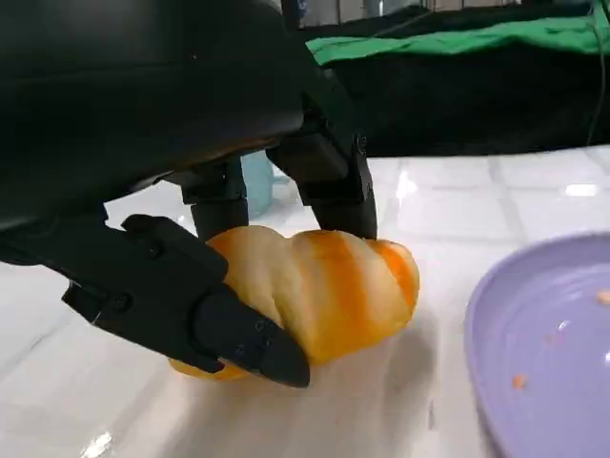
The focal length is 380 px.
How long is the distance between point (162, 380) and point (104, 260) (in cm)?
12.0

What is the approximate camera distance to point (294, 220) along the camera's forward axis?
30.3 centimetres

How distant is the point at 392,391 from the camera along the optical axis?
0.507 feet

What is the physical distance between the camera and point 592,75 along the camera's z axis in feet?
1.601

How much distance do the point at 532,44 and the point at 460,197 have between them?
0.338m

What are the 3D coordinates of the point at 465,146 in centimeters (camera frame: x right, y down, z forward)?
(23.6, -12.8, 56.9)

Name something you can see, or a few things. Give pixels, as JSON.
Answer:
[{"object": "bread", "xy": [324, 287]}]

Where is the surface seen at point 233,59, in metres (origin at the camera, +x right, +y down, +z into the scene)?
(-0.015, -0.033, 0.073)

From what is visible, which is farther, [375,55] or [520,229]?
[375,55]

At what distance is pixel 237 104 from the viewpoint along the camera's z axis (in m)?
0.074

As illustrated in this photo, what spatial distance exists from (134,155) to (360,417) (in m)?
0.130

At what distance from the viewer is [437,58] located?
1.727 ft

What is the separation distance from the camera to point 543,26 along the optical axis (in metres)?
0.548

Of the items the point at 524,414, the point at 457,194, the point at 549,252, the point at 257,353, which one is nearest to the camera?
the point at 257,353

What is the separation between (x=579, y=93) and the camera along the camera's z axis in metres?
0.501

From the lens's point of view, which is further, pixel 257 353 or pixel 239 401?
pixel 239 401

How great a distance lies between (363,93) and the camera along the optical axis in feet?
1.867

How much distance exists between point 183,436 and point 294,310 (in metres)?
0.078
